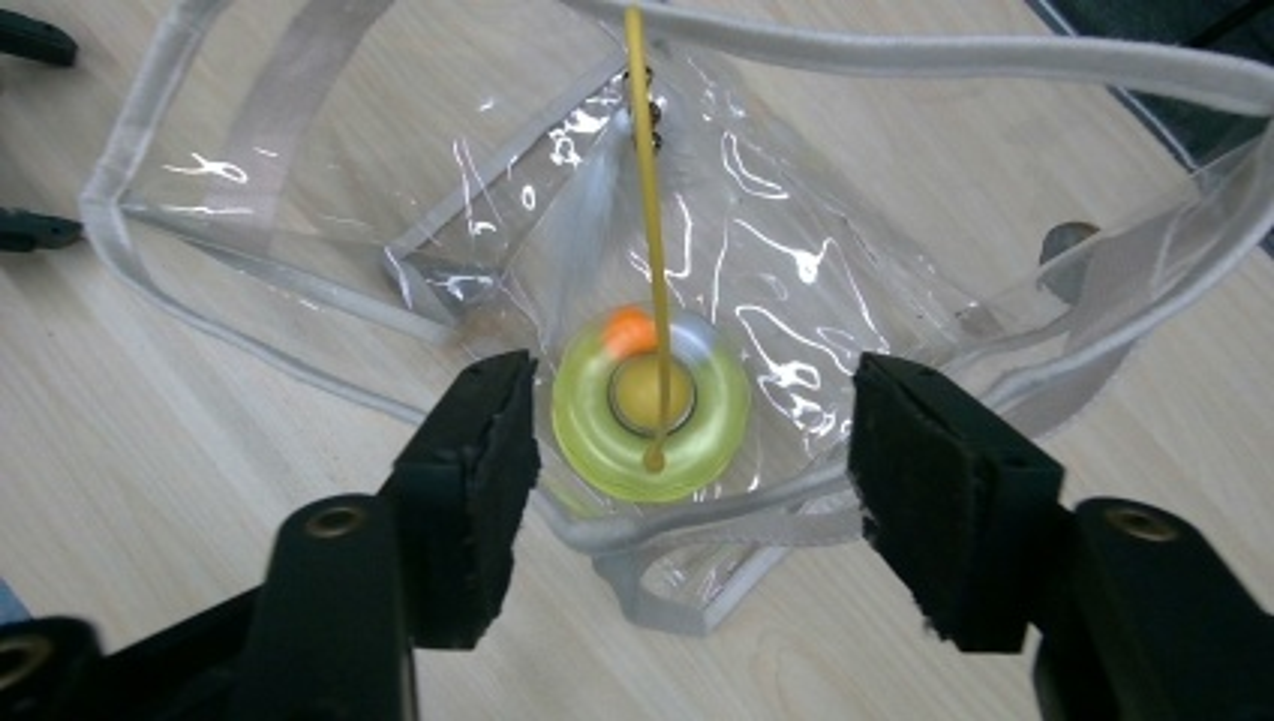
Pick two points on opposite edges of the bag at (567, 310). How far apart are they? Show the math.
Real size ≈ 27.7 cm
Endpoints: (124, 276), (1125, 354)
Size in pixels = √((1125 − 124)² + (354 − 276)²) = 1004 px
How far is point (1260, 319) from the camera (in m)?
0.35
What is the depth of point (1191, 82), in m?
0.14
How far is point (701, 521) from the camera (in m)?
0.14
